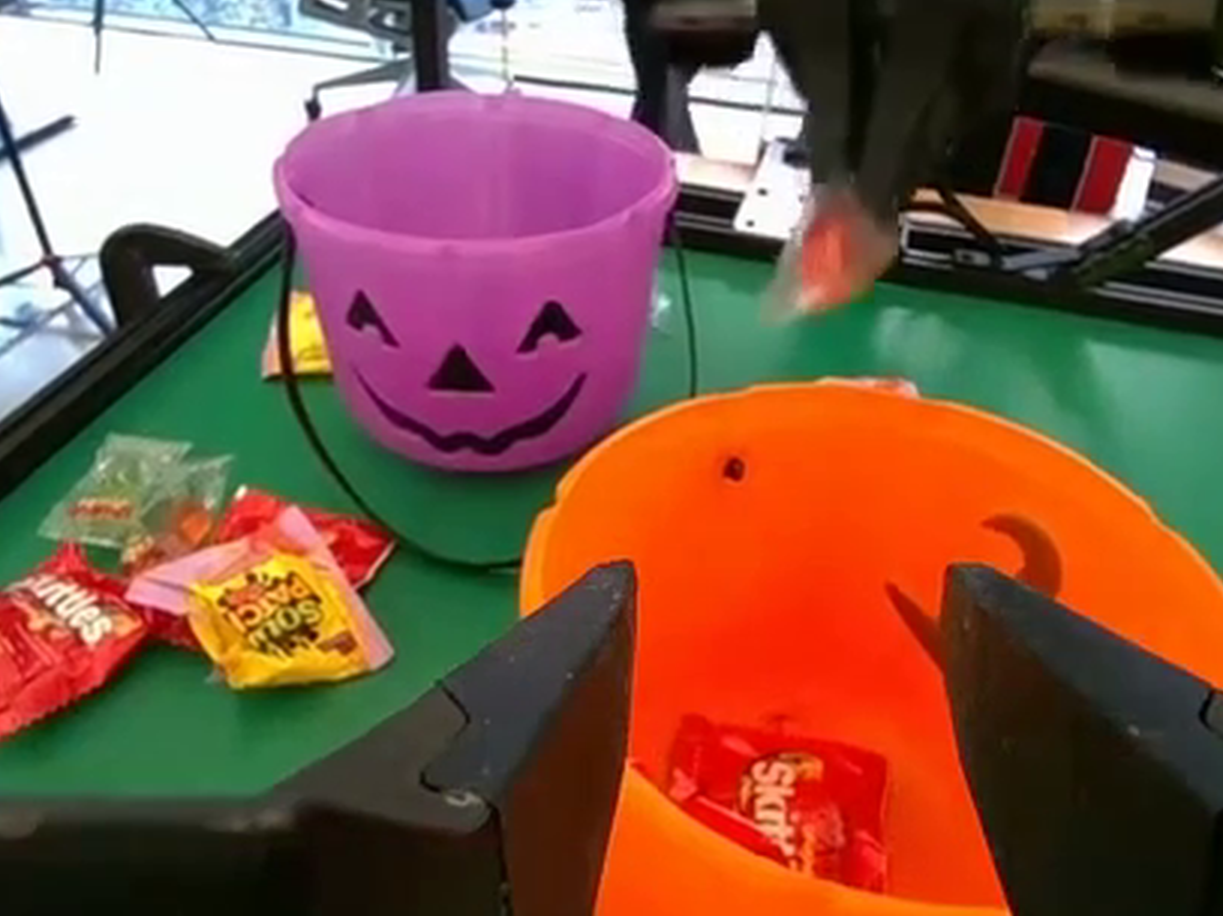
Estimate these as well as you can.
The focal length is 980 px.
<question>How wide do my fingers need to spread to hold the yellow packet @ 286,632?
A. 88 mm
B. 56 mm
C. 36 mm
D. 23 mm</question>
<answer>B.</answer>
